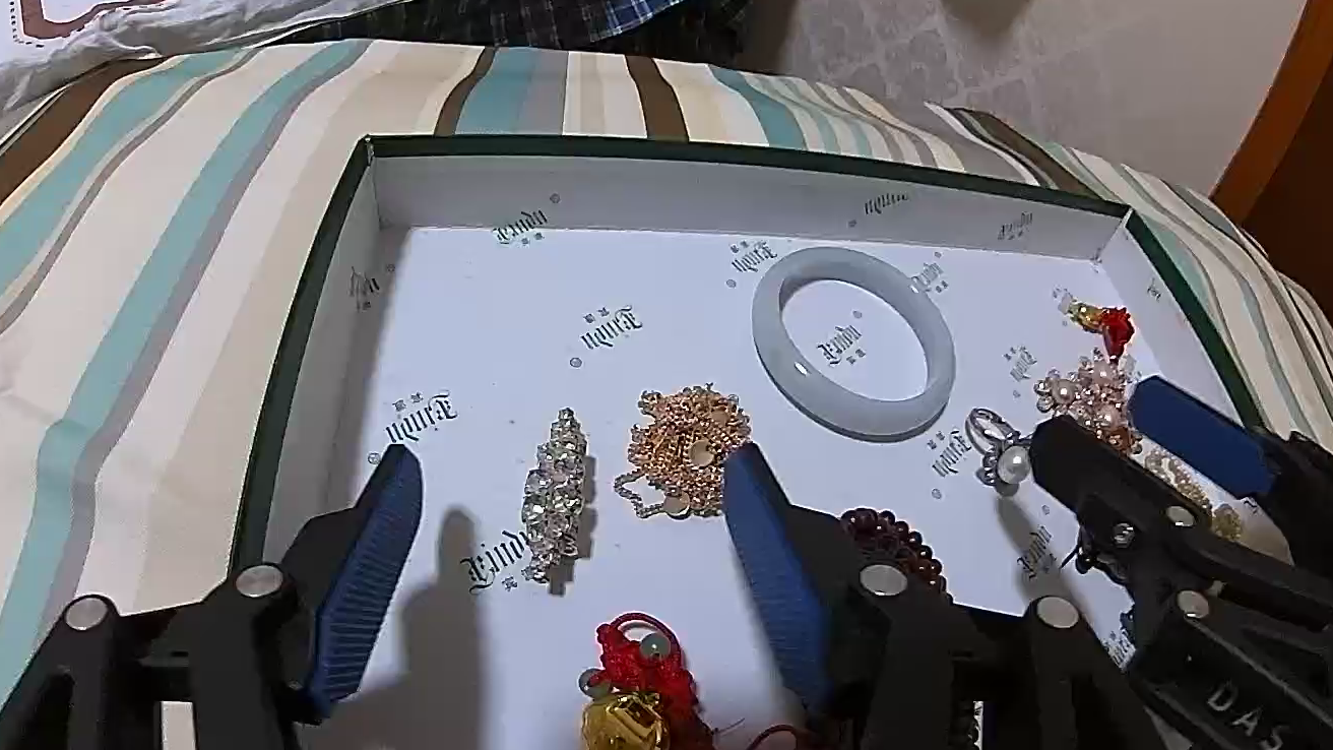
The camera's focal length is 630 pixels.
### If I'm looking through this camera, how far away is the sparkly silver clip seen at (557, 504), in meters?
0.141 m.

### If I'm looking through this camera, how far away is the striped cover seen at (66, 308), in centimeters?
Roughly 16.3 cm from the viewpoint.

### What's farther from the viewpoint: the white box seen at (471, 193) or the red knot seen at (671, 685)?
Probably the white box.

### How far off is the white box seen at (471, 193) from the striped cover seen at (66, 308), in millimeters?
Just about 151 mm.

